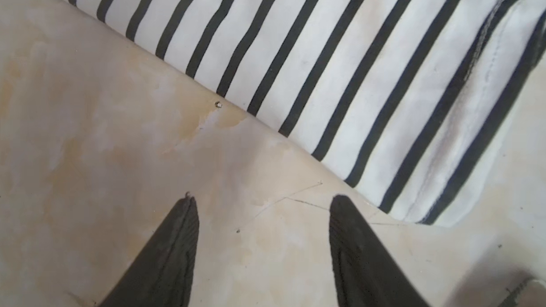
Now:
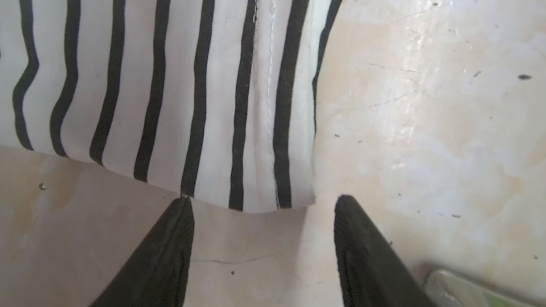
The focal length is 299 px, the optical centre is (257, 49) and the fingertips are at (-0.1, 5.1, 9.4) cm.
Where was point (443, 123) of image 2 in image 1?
out of view
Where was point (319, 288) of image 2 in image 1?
[426, 264]
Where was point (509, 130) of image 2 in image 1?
out of view
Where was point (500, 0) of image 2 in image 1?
out of view
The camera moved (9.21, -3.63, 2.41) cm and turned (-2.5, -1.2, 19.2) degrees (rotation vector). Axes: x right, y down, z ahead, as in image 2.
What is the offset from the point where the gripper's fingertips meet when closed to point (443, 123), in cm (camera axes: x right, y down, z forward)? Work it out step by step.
In image 1: out of view, so can't triangulate
Estimated depth ~ 11.1 cm
Right of the camera = (x - centre x) * depth / focal length = (443 - 257) * 11.1 / 299 = 6.9 cm
Down from the camera = (y - centre y) * depth / focal length = (123 - 49) * 11.1 / 299 = 2.7 cm
From the fingertips = (right, down, depth) - fingertips = (6.9, 2.7, 11.1) - (-0.1, 5.1, 9.4) = (7.0, -2.4, 1.7) cm
Between the fingers? no
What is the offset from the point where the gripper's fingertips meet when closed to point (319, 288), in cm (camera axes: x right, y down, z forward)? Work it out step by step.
In image 1: (426, 264)
Lens distortion: small
With the camera's turn undone = (426, 264) rotated by (2.5, 1.2, -19.2) degrees = (489, 181)
Parallax in x = 489 - 319 = 170 px
Pixels from centre = 489 - 257 = 232 px
Depth = (focal length * move right - pixels from centre * move ahead) / parallax = (299 * 9.21 - 232 * 2.41) / 170 = (2753.79 - 559.12) / 170 = 2194.67 / 170 = 12.9 cm
Right of the camera ~ 2.7 cm
Down from the camera ~ 9.6 cm
From the fingertips = (right, down, depth) - fingertips = (2.7, 9.6, 12.9) - (-0.1, 5.1, 9.4) = (2.8, 4.5, 3.5) cm
Between the fingers? no
